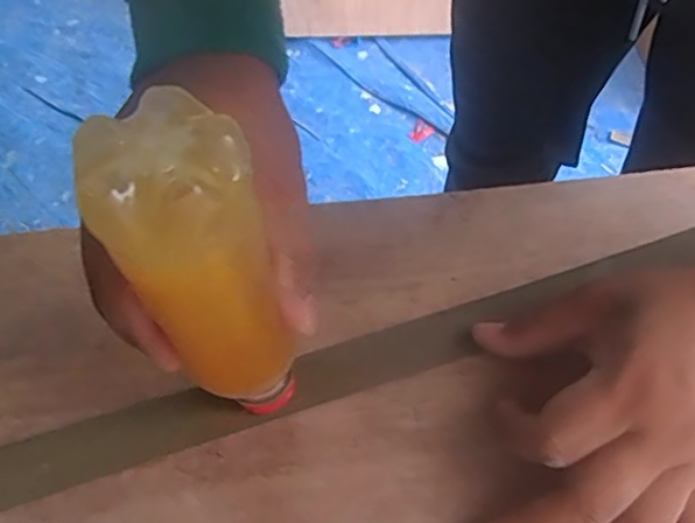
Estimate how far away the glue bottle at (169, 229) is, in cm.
22.7
